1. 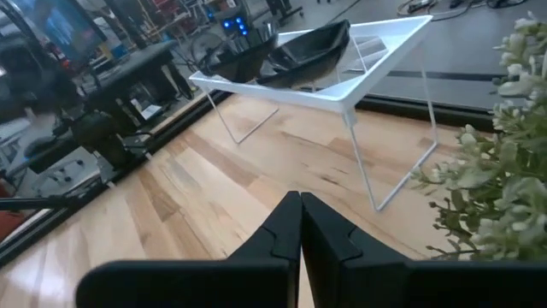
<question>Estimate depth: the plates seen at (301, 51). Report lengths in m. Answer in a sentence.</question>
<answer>The depth is 0.295 meters.</answer>
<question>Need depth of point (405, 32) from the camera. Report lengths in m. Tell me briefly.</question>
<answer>Around 0.262 meters.</answer>
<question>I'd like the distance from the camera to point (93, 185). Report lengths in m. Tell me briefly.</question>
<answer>Depth: 0.626 meters.</answer>
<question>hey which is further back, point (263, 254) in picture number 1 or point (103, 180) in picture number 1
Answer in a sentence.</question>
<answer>Point (103, 180) in picture number 1 is more distant.</answer>
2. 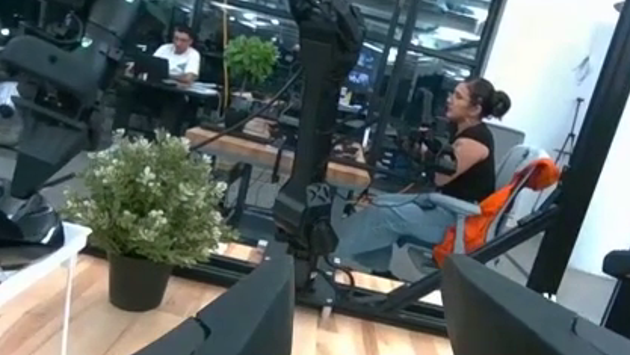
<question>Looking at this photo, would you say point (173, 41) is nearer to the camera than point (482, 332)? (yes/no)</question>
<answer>No.</answer>
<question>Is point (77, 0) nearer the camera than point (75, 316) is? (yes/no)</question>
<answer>Yes.</answer>
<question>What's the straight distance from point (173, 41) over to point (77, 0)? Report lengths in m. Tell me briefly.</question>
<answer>Just about 3.553 meters.</answer>
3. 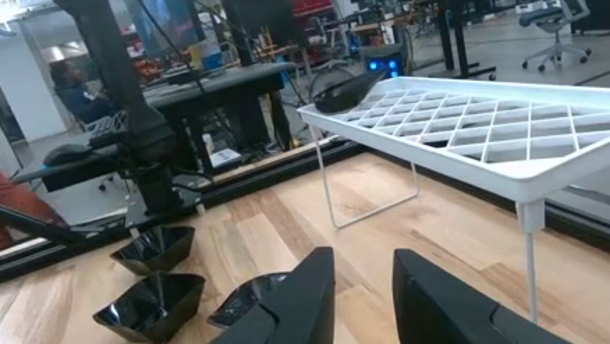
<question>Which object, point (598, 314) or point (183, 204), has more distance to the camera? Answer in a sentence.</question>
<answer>The more distant is point (183, 204).</answer>
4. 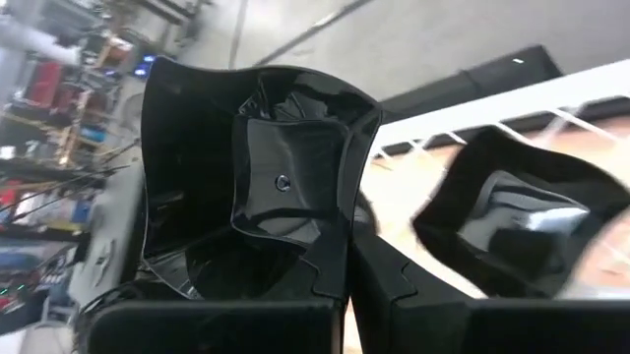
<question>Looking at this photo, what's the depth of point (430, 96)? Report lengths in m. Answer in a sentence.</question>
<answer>The depth is 0.866 meters.</answer>
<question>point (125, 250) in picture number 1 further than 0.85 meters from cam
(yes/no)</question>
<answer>No.</answer>
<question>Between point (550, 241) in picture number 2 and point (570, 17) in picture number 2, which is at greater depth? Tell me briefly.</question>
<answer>Point (570, 17) in picture number 2, I'd say.</answer>
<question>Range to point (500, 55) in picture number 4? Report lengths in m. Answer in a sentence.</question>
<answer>It's 1.198 meters away.</answer>
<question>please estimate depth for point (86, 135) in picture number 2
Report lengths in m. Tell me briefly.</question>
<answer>Roughly 0.420 meters from the viewpoint.</answer>
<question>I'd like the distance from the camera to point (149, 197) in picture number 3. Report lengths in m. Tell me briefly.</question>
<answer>Roughly 0.699 meters.</answer>
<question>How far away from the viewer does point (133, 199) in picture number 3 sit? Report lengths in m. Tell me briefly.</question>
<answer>Close to 0.746 meters.</answer>
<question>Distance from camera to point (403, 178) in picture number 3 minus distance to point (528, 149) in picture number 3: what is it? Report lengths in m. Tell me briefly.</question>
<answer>0.382 meters, approximately.</answer>
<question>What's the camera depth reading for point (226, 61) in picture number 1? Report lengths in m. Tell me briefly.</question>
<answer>About 0.326 meters.</answer>
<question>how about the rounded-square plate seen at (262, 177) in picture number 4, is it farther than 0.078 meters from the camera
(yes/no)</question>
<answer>Yes.</answer>
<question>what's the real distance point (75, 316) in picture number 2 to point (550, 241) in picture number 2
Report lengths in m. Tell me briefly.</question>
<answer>Just about 0.641 meters.</answer>
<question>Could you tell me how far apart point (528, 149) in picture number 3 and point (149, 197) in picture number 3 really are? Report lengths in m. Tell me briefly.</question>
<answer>About 0.575 meters.</answer>
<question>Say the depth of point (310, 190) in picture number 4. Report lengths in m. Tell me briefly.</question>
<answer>About 0.134 meters.</answer>
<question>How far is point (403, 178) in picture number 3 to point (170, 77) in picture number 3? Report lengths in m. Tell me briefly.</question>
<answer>Just about 0.935 meters.</answer>
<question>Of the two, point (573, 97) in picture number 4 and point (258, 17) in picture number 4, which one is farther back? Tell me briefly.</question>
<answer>Looks like point (258, 17) in picture number 4.</answer>
